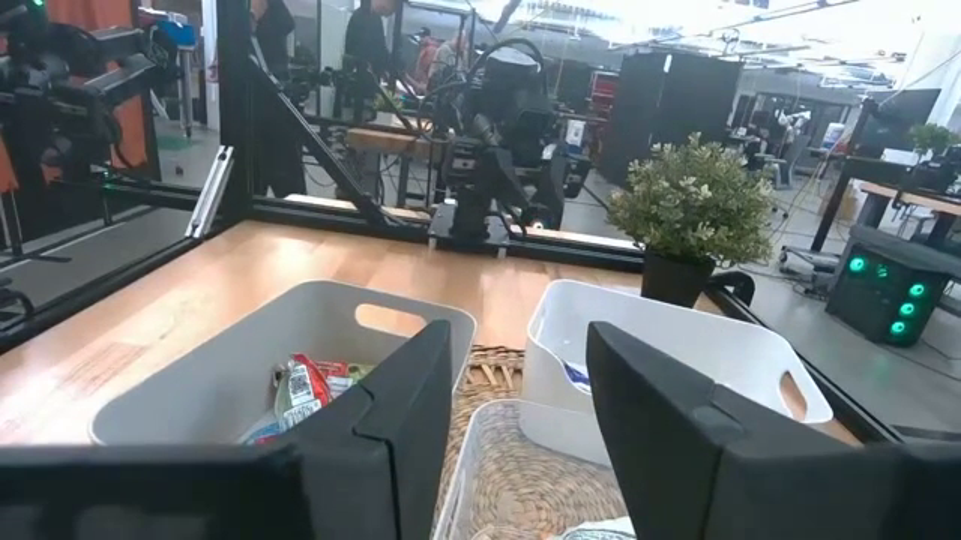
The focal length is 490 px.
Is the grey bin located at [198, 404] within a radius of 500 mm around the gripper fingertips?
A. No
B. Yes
B
